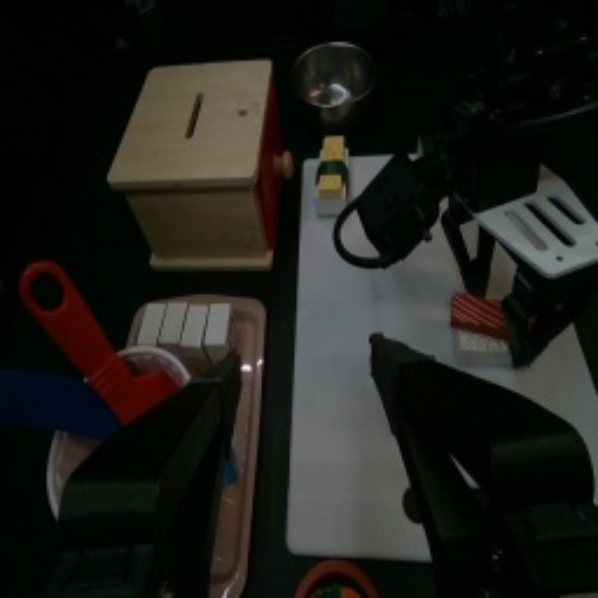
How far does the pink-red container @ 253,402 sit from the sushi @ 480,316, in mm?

Somewhere around 209 mm.

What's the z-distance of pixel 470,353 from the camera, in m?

Maybe 0.328 m.

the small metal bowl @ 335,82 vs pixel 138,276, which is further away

The small metal bowl @ 335,82 sits farther back.

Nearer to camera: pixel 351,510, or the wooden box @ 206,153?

The nearer one is pixel 351,510.

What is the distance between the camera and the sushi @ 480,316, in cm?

31.8 cm.

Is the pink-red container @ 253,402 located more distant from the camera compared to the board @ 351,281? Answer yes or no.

no

